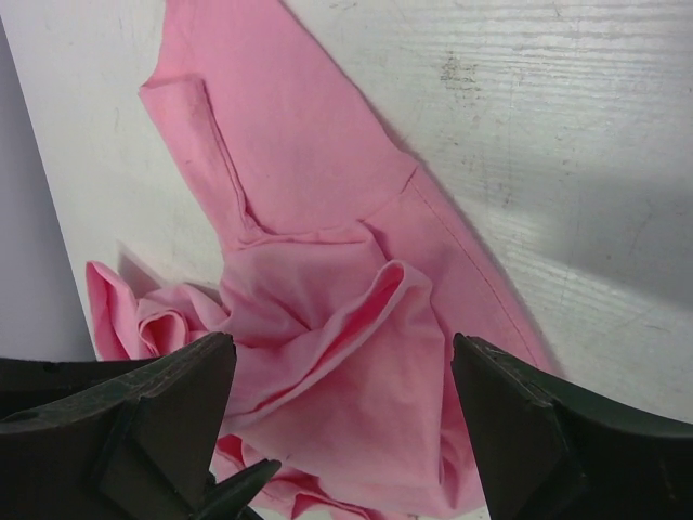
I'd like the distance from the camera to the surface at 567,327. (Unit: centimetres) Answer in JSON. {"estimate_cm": 18.2}
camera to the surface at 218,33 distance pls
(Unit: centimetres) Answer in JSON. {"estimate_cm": 24.2}
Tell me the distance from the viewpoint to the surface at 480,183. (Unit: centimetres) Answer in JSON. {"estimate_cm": 18.3}
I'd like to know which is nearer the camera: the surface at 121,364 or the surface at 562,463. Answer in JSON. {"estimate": "surface at 562,463"}
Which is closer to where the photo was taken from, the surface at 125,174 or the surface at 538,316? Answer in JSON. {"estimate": "surface at 538,316"}
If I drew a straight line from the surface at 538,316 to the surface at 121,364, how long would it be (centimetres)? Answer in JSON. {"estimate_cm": 20.5}
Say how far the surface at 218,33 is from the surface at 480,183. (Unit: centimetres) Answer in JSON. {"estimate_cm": 17.3}
